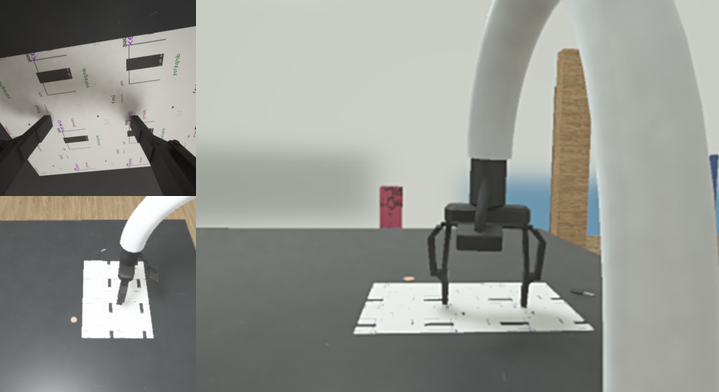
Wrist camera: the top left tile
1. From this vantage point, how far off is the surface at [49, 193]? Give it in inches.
8.3
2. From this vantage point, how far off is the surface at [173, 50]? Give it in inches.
3.5
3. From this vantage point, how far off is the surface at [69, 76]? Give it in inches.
4.0
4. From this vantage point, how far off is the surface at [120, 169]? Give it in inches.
6.8
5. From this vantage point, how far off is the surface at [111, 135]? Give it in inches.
5.4
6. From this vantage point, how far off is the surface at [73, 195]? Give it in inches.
8.5
